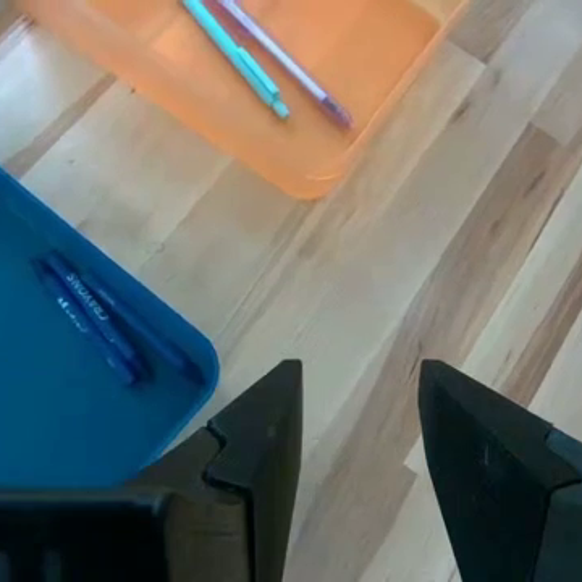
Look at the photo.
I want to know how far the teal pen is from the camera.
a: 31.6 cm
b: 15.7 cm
a: 31.6 cm
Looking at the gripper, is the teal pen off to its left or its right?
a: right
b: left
b: left
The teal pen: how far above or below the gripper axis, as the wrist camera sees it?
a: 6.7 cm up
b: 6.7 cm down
a: 6.7 cm up
